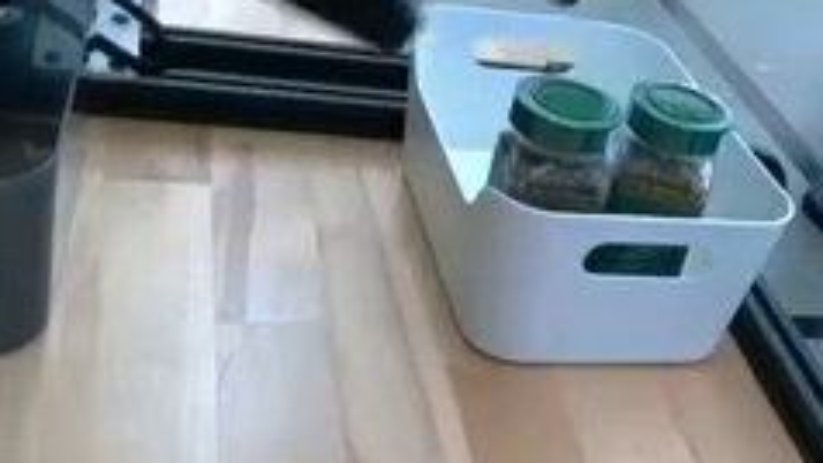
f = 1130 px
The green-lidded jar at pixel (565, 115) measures 1.7 inches across.
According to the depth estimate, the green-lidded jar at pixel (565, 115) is 17.3 inches from the camera.
